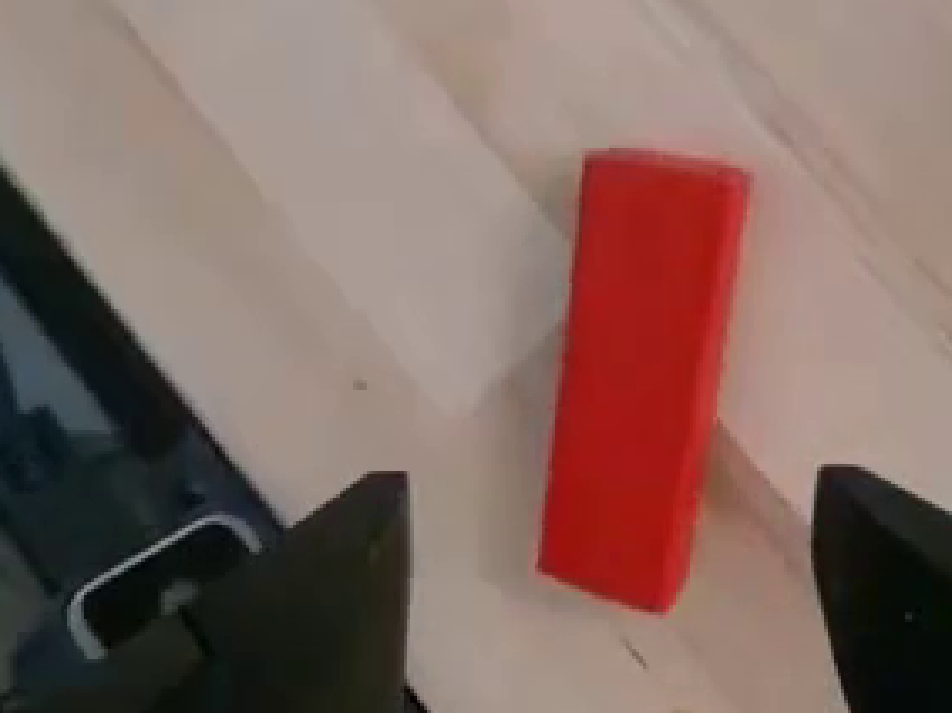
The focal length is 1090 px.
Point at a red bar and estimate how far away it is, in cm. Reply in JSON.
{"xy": [644, 378], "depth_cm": 17.8}
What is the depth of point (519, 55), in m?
0.187
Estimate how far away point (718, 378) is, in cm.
18.4
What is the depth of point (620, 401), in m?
0.180
